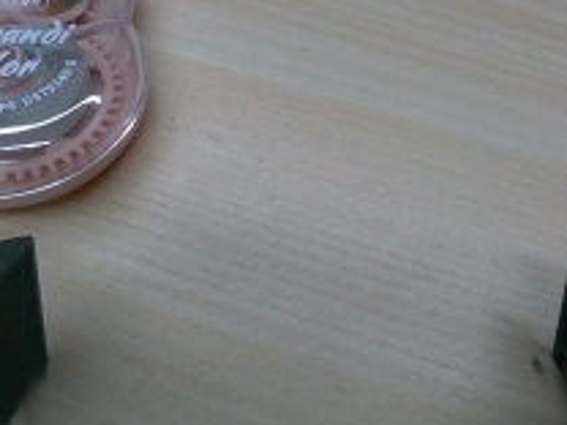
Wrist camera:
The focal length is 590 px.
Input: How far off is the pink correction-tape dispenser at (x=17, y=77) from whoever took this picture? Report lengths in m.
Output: 0.109 meters.
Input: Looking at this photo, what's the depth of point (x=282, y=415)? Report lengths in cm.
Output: 9.6 centimeters.
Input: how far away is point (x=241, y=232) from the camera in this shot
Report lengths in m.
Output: 0.112 meters.
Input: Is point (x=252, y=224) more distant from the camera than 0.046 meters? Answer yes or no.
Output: Yes.
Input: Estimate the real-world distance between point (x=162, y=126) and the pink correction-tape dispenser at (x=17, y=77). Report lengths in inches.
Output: 1.2 inches.
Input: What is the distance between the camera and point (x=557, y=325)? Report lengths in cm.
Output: 10.3 centimeters.
